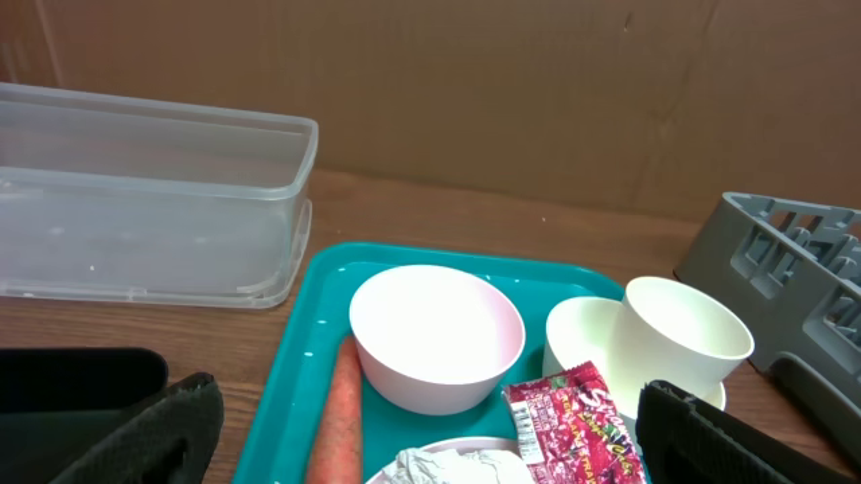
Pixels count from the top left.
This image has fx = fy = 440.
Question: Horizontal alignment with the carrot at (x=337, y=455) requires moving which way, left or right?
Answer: left

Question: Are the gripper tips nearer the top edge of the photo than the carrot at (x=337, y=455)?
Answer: yes

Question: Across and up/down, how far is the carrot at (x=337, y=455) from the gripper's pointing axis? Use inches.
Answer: 1.9 in left, 5.0 in down

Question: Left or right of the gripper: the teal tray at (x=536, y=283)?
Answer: right

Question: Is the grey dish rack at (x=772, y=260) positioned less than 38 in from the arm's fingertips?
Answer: yes

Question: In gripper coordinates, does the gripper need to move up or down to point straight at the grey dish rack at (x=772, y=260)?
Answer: down

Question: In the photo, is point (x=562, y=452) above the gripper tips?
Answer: no

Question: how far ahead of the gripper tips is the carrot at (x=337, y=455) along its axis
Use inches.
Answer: around 3.3 in

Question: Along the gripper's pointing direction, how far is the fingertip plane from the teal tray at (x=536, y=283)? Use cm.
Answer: around 30.7 cm

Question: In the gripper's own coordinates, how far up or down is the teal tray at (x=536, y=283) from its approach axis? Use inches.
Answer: 6.2 in down

